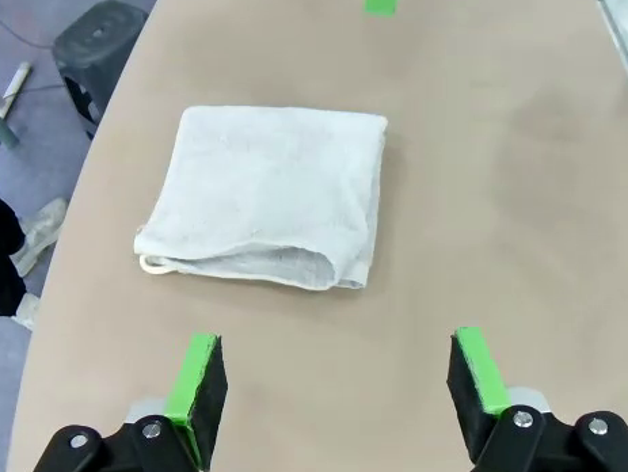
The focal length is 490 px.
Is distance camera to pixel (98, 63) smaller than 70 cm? No
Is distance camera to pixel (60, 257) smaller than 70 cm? Yes
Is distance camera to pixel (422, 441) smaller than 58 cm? Yes
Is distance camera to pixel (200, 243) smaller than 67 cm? Yes
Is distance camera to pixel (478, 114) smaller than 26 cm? No
